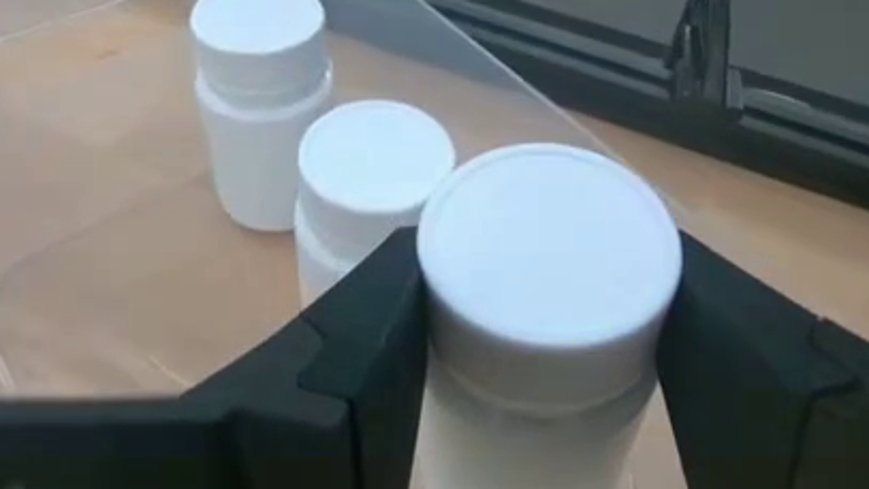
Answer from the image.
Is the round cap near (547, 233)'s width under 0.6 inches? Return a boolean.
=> False
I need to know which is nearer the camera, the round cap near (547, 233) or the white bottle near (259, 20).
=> round cap
